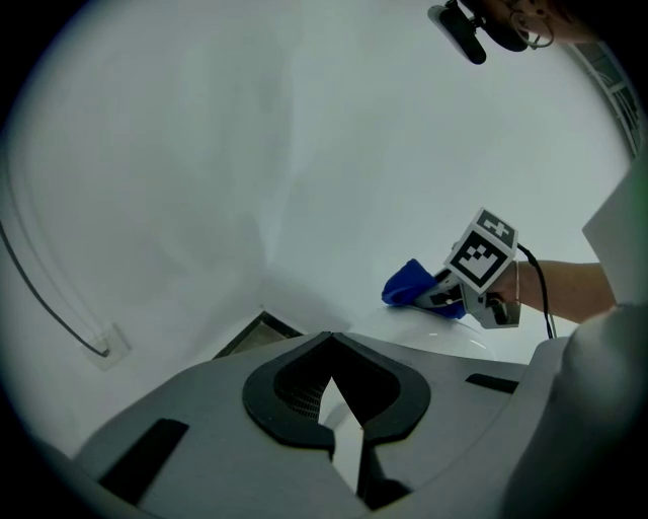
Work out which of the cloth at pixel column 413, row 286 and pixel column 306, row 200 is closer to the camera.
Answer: The cloth at pixel column 413, row 286, by the look of it.
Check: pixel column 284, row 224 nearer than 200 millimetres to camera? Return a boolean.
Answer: False
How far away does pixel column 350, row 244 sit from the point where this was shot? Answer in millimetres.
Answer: Pixel column 350, row 244 sits about 519 millimetres away.
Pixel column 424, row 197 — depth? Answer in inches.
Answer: Maybe 16.2 inches.
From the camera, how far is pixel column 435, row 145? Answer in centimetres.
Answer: Depth: 35.2 centimetres.
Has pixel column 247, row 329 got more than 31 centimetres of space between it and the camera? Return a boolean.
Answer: True
